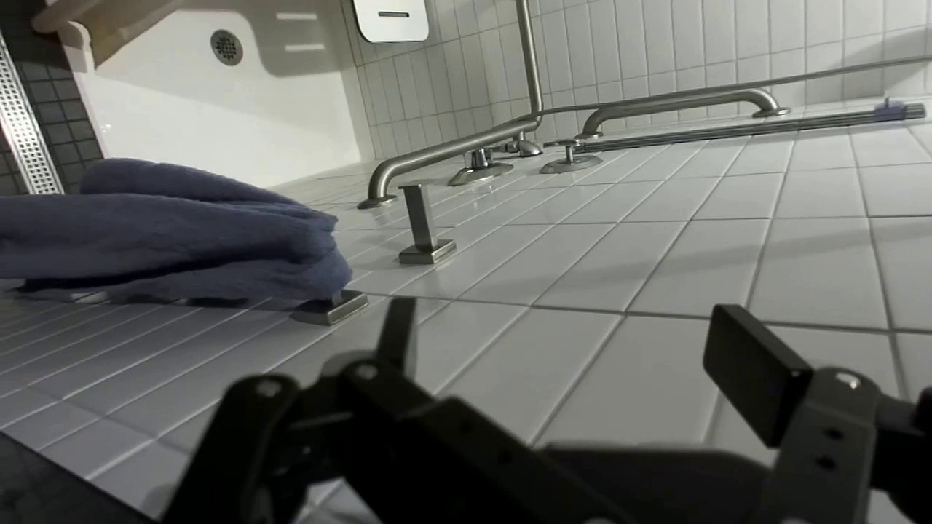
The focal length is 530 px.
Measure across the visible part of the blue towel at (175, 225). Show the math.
Real span ≈ 15.5 cm
Opposite edges: (175, 302), (176, 165)
Span in pixels = sqrt((176 - 175)^2 + (302 - 165)^2) = 137 px
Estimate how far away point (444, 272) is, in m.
0.530
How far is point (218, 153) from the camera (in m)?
1.609
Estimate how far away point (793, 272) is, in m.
0.372
